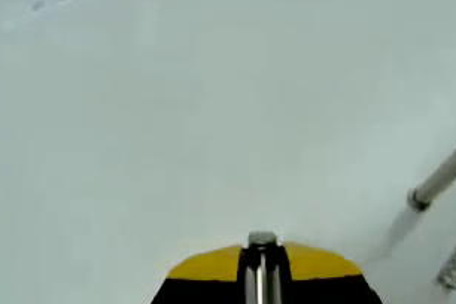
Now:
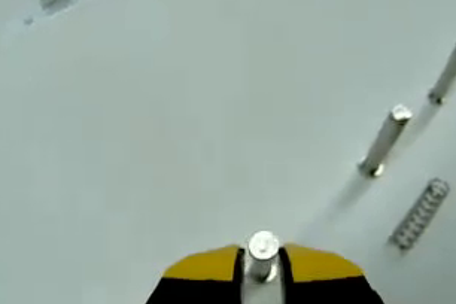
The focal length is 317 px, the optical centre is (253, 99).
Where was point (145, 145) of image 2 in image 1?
[168, 163]
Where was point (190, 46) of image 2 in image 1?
[220, 48]
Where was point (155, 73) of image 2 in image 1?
[181, 77]
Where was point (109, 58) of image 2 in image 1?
[127, 55]
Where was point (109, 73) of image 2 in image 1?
[126, 73]
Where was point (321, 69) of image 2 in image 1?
[366, 84]
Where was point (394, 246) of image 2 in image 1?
[439, 286]
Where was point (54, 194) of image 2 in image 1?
[59, 214]
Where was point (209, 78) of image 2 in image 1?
[243, 86]
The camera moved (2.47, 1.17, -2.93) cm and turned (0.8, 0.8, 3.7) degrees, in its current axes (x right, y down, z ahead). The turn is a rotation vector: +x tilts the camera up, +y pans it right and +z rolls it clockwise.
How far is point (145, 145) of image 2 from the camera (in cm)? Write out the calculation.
In image 1: (168, 163)
Lens distortion: too large to triangulate
Depth ≈ 20.9 cm
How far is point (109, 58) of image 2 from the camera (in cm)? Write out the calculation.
In image 1: (127, 55)
Lens distortion: too large to triangulate
Depth ≈ 26.7 cm
